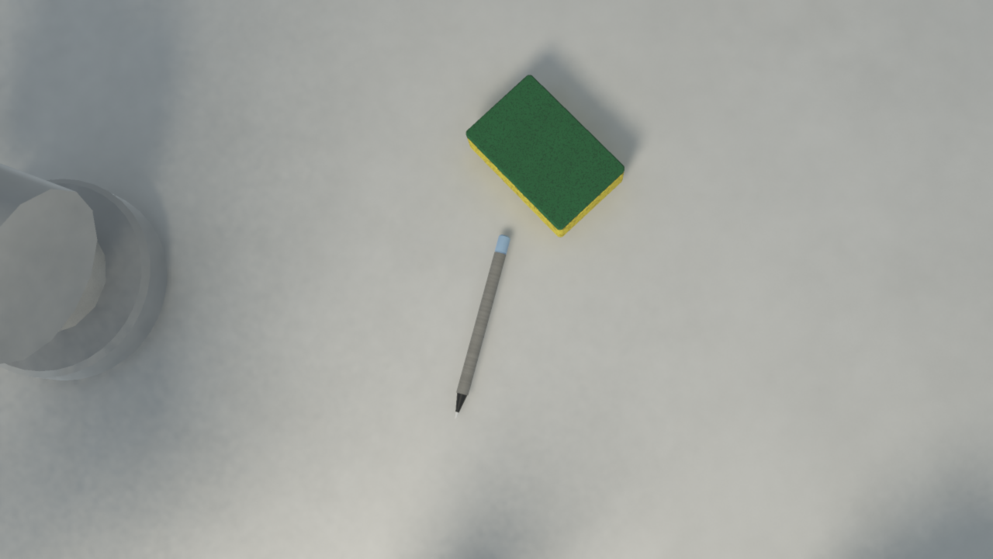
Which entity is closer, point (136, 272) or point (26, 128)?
point (136, 272)

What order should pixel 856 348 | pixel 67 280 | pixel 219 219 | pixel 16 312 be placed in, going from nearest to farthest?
pixel 16 312 → pixel 67 280 → pixel 856 348 → pixel 219 219

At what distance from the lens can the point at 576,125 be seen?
0.633m

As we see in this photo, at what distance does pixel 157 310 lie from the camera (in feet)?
2.147

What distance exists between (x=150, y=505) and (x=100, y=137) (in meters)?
0.268

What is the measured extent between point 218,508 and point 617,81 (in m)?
0.403

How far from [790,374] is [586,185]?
7.23 inches

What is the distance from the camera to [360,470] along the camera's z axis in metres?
0.633

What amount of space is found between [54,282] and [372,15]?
0.293 metres

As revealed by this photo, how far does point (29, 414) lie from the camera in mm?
658

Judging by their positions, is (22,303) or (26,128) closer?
(22,303)

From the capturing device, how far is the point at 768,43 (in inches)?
26.08

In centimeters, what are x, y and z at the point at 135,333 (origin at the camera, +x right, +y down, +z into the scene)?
(-24.5, 3.7, 64.0)

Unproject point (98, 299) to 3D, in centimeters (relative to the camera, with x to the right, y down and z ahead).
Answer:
(-26.7, 1.3, 63.2)

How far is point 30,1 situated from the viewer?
2.345 ft

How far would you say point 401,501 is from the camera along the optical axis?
0.627 m

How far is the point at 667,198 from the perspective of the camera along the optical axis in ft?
2.128

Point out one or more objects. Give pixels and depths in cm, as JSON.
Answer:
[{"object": "pen", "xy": [482, 321], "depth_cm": 63.6}]
